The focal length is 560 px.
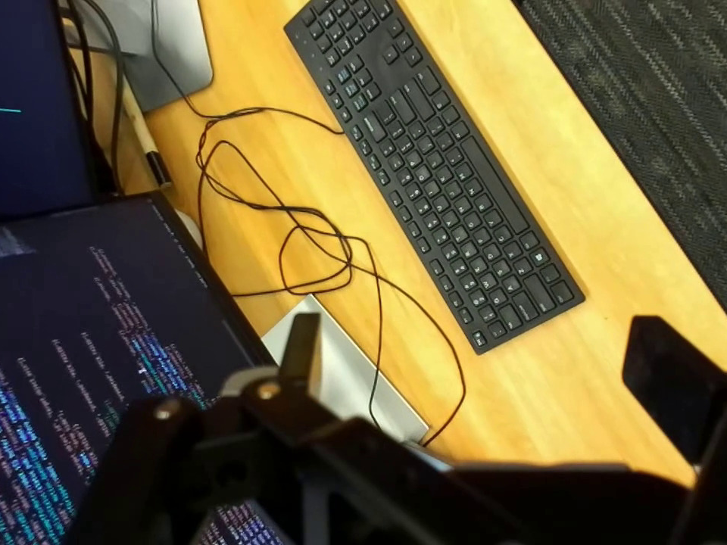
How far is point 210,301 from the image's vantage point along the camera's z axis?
1.997 ft

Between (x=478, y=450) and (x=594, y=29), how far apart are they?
3.461 ft

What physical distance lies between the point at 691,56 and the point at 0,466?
4.420ft

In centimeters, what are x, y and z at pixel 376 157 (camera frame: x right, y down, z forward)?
(1.6, -13.5, 65.2)

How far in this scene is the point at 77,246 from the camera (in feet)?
1.85

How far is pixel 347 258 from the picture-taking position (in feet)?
2.29

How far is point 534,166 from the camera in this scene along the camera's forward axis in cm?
56.6

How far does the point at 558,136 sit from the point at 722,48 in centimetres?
84.4

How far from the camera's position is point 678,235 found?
1.21 m

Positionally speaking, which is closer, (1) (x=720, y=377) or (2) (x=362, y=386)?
(1) (x=720, y=377)

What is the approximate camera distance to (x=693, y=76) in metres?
1.16

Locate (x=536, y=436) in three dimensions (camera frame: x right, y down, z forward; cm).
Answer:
(18.7, 17.7, 59.6)

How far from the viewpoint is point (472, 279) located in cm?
59.9

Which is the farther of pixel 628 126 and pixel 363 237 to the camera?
pixel 628 126

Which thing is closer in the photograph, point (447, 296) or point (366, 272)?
point (447, 296)

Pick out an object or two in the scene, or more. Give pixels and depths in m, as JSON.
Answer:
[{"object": "wooden desk", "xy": [553, 393], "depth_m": 0.580}, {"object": "lit monitor", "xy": [38, 362], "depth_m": 0.478}, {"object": "black keyboard", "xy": [432, 174], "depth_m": 0.617}]

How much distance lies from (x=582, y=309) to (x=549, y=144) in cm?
16.9

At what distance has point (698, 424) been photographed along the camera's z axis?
0.12 meters
